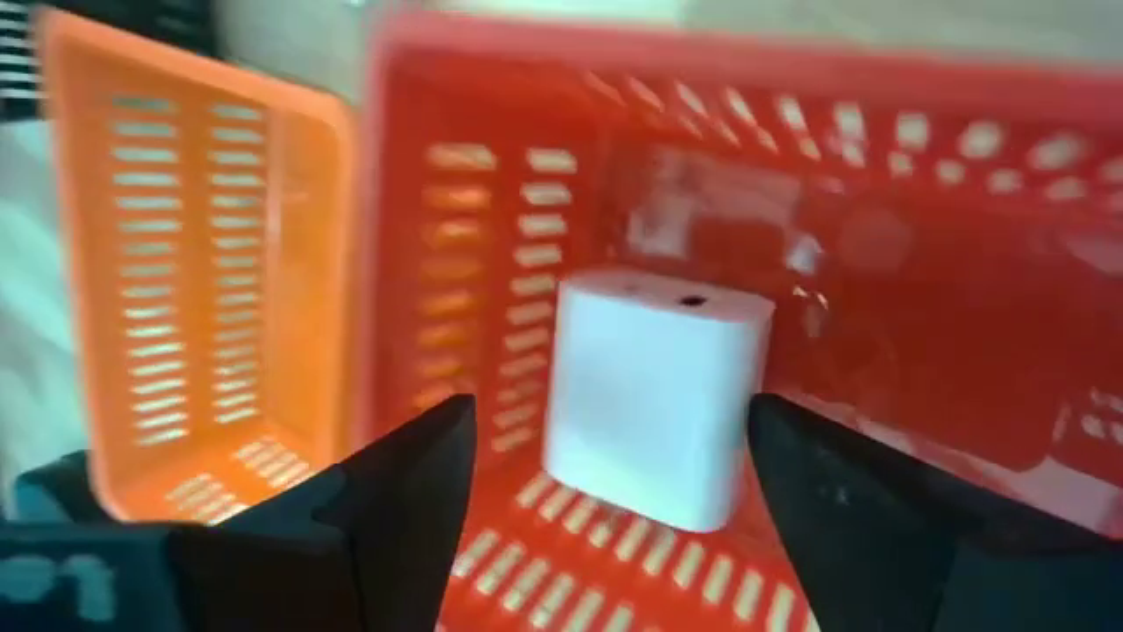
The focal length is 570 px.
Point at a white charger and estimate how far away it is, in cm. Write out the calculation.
Location: (658, 395)
Edges: (631, 510), (670, 278)
Span in pixels = √((670 − 631)² + (510 − 278)²) = 235 px
Real span ≈ 4.6 cm
Distance = focal length × real span ÷ span in pixels = 570 × 4.6 ÷ 235 = 11.2 cm
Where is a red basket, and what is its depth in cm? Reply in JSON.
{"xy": [913, 230], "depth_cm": 10.7}
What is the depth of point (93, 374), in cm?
17.8
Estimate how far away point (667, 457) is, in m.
0.104
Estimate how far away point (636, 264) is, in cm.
13.8
